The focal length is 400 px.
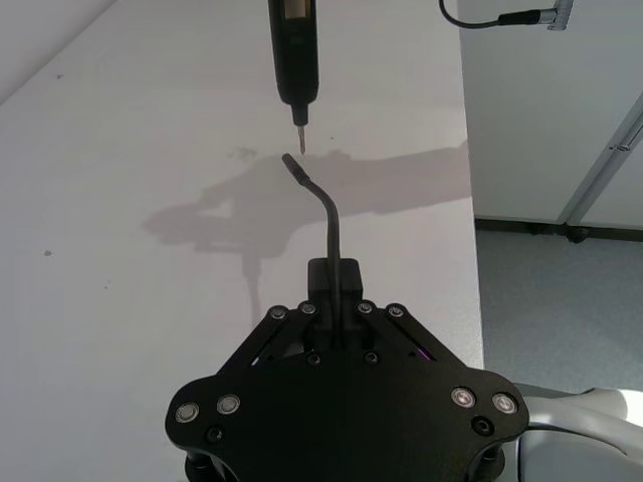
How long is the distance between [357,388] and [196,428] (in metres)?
0.042

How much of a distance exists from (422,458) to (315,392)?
3.0 centimetres

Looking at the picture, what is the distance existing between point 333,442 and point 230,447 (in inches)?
0.95

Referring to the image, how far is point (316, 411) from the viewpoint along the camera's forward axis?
0.101 metres

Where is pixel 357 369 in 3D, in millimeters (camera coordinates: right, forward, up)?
(10, 112, -36)

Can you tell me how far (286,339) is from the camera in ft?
0.440

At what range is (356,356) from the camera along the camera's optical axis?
4.52 inches

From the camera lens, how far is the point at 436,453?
3.64 inches

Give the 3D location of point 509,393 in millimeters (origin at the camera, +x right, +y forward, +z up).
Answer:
(51, 105, -40)

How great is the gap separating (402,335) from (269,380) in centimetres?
5.0

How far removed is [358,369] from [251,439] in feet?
0.112

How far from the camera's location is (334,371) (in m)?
0.111

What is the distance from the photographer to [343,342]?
0.143m

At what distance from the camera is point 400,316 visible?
142mm

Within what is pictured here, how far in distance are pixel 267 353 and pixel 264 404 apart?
0.027m

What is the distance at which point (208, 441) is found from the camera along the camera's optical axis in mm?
95

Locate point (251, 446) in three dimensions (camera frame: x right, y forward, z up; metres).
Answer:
(-0.016, 0.093, -0.048)

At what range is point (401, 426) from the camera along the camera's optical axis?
98 mm
